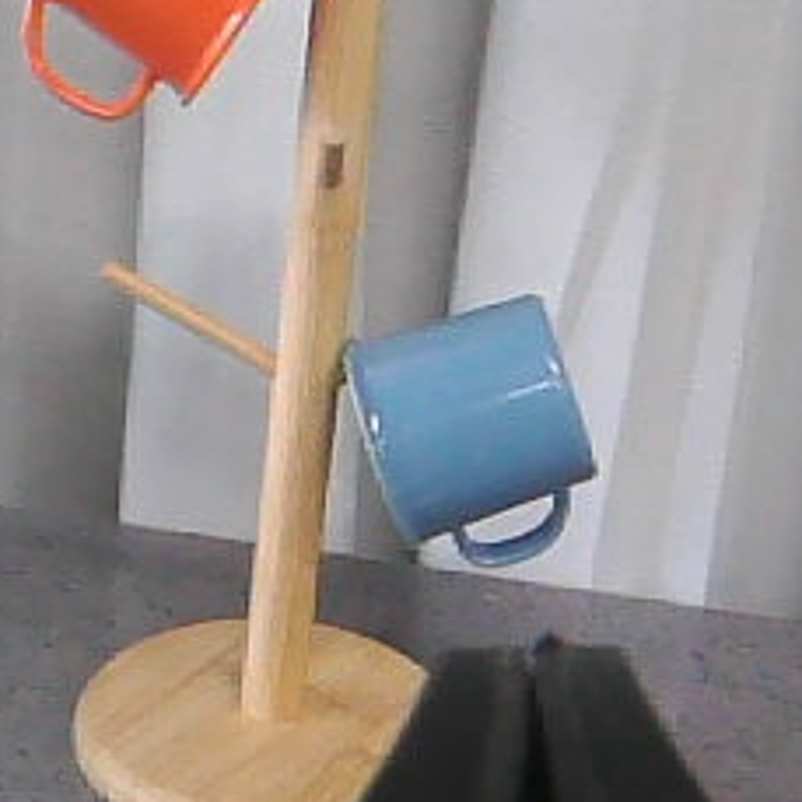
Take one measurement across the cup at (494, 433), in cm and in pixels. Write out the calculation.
Physical size ≈ 6.8 cm
Edges: (374, 468), (580, 410)
Size in the image = √((580 − 374)² + (468 − 410)²) = 214 px
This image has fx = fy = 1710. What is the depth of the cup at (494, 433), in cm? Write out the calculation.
Distance = focal length × physical size / size in the image = 1710 × 6.8 / 214 = 54.3 cm
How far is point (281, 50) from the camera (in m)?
0.694
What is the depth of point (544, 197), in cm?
68.7
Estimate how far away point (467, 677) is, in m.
0.107
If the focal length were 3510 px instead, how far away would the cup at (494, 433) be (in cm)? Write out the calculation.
Distance = focal length × physical size / size in the image = 3510 × 6.8 / 214 = 111.5 cm
